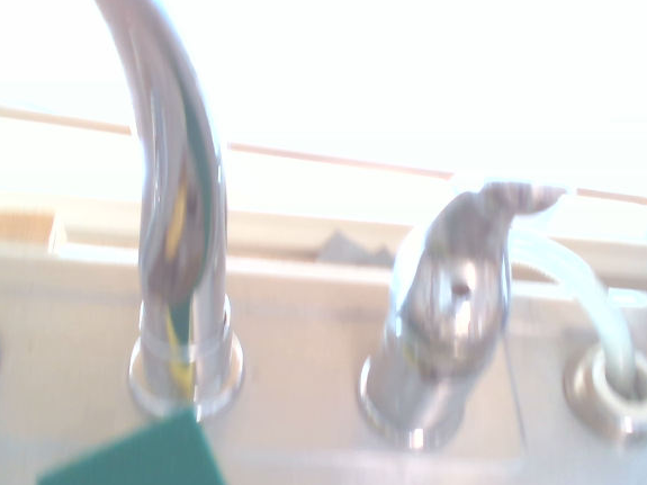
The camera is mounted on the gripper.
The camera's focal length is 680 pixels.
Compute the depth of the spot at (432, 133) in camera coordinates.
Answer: 17.9 inches, roughly.
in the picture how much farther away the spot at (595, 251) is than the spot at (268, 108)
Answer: Around 3.3 inches, I think.
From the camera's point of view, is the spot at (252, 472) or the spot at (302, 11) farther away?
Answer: The spot at (302, 11) is the farther one.
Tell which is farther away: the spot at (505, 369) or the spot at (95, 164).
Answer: The spot at (95, 164), by depth.
